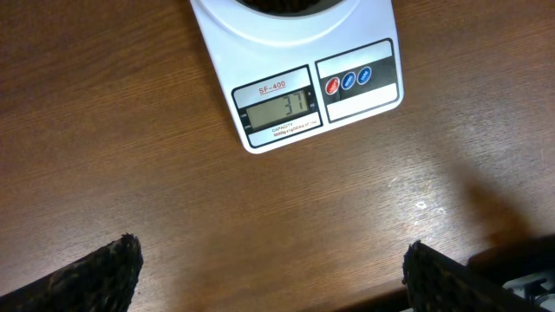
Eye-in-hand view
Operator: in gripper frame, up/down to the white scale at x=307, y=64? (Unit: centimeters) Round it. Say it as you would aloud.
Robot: up: four centimetres
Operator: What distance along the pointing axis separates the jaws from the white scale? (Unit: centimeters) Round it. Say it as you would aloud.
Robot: seventeen centimetres
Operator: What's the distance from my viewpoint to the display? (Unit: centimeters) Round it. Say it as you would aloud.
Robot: twenty-four centimetres
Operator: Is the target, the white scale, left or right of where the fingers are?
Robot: right
